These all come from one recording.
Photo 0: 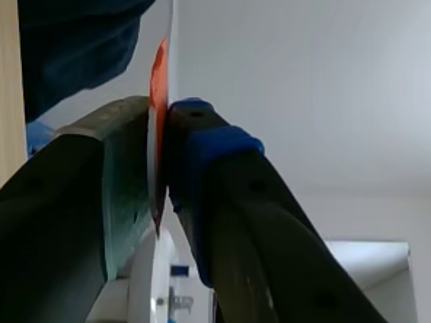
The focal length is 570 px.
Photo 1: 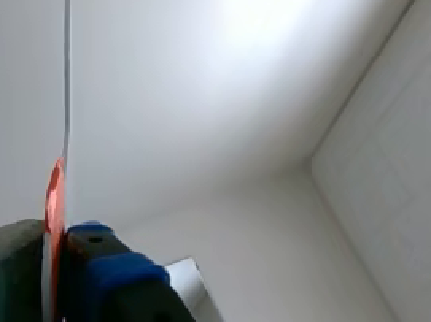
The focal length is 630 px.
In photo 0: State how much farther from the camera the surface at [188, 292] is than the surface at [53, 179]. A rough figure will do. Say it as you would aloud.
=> two hundred thirty-five centimetres
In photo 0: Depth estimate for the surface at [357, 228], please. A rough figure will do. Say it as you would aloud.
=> two hundred forty-nine centimetres
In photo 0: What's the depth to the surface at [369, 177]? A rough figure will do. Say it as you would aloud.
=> two hundred thirty-three centimetres
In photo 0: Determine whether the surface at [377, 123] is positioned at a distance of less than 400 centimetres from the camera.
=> yes
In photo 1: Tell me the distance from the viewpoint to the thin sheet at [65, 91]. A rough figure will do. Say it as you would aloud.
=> one hundred fifty-eight centimetres
